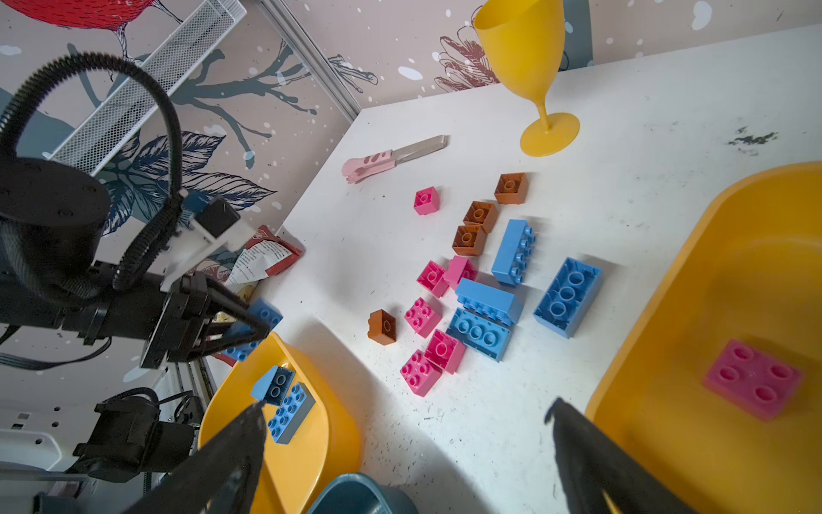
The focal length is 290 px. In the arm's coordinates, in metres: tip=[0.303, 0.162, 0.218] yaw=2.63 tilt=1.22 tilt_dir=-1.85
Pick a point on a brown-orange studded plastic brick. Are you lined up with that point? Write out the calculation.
Brown-orange studded plastic brick: pixel (512, 186)
Spot straight below the gripper: (542, 468)
Offset right in the image ≈ 0.046 m (measured in the arm's xy plane; from this camera angle, the point appears left of the landing spot)
Offset up in the image ≈ 0.268 m
Image right, in the arm's axes = (cos(yaw), sin(yaw)) = (cos(2.63), sin(2.63)) = (-0.872, 0.490)
Image up, in the arm's axes = (-sin(yaw), cos(yaw)) = (-0.490, -0.872)
Move = offset right × image right + offset up × image up = 0.046 × (-0.872, 0.490) + 0.268 × (-0.490, -0.872) = (-0.171, -0.211) m
Goal = tip + move = (0.303, 0.162) + (-0.171, -0.211) = (0.132, -0.049) m
Distance to move = √((-0.171)² + (-0.211)²) = 0.272 m
Lined up (within 0.02 m)? 0.272 ≥ 0.02, so no
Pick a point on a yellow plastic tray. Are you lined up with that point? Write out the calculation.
Yellow plastic tray: pixel (740, 286)
Spot straight below the gripper: (542, 468)
Offset right in the image ≈ 0.172 m
Offset up in the image ≈ 0.096 m
Image right, in the arm's axes = (cos(yaw), sin(yaw)) = (cos(2.63), sin(2.63)) = (-0.872, 0.490)
Image up, in the arm's axes = (-sin(yaw), cos(yaw)) = (-0.490, -0.872)
Move = offset right × image right + offset up × image up = 0.172 × (-0.872, 0.490) + 0.096 × (-0.490, -0.872) = (-0.197, 0.001) m
Goal = tip + move = (0.303, 0.162) + (-0.197, 0.001) = (0.106, 0.163) m
Distance to move = √((-0.197)² + 0.001²) = 0.197 m
Lined up (within 0.02 m)? 0.197 ≥ 0.02, so no
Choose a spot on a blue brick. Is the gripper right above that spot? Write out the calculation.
Blue brick: pixel (561, 311)
Spot straight below the gripper: (542, 468)
Offset right in the image ≈ 0.050 m
Offset up in the image ≈ 0.109 m
Image right, in the arm's axes = (cos(yaw), sin(yaw)) = (cos(2.63), sin(2.63)) = (-0.872, 0.490)
Image up, in the arm's axes = (-sin(yaw), cos(yaw)) = (-0.490, -0.872)
Move = offset right × image right + offset up × image up = 0.050 × (-0.872, 0.490) + 0.109 × (-0.490, -0.872) = (-0.097, -0.071) m
Goal = tip + move = (0.303, 0.162) + (-0.097, -0.071) = (0.206, 0.091) m
Distance to move = √((-0.097)² + (-0.071)²) = 0.120 m
Lined up (within 0.02 m)? 0.120 ≥ 0.02, so no
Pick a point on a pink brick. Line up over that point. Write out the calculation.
Pink brick: pixel (746, 370)
Spot straight below the gripper: (542, 468)
Offset right in the image ≈ 0.140 m
Offset up in the image ≈ 0.039 m
Image right, in the arm's axes = (cos(yaw), sin(yaw)) = (cos(2.63), sin(2.63)) = (-0.872, 0.490)
Image up, in the arm's axes = (-sin(yaw), cos(yaw)) = (-0.490, -0.872)
Move = offset right × image right + offset up × image up = 0.140 × (-0.872, 0.490) + 0.039 × (-0.490, -0.872) = (-0.141, 0.035) m
Goal = tip + move = (0.303, 0.162) + (-0.141, 0.035) = (0.162, 0.197) m
Distance to move = √((-0.141)² + 0.035²) = 0.145 m
Lined up before the move (within 0.02 m)? 0.145 ≥ 0.02, so no
